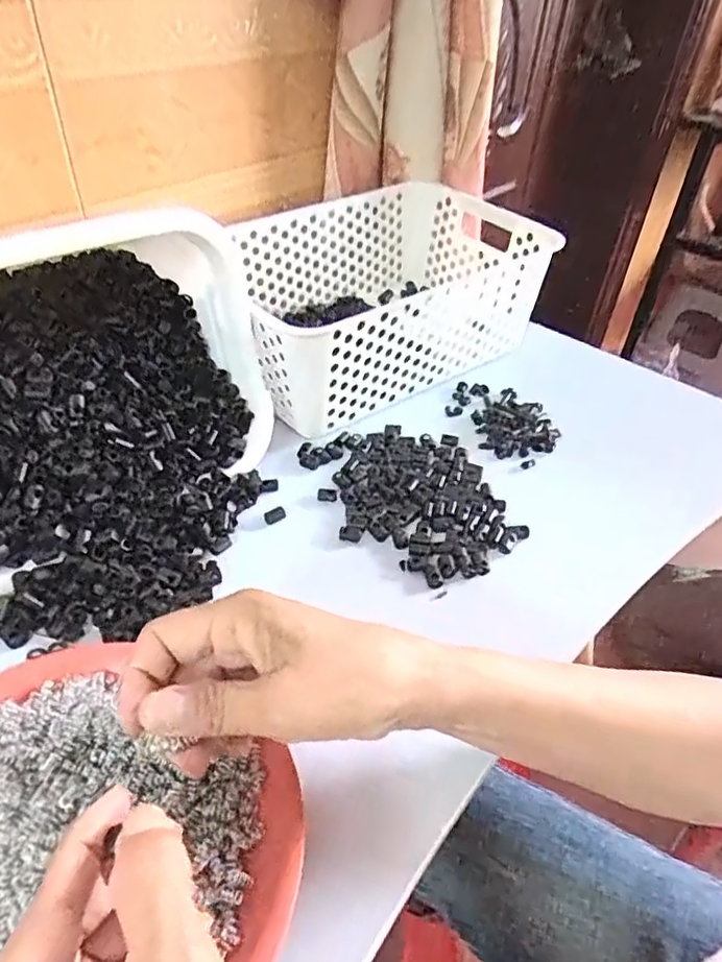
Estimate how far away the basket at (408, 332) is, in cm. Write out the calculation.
Endpoints: (251, 324), (563, 246)
Actual span: about 30.9 cm
Span in the image = sqrt((563 - 251)^2 + (324 - 246)^2) = 322 px
Focal length: about 630 px
Depth = focal length * actual span / span in the image = 630 * 30.9 / 322 = 60.5 cm
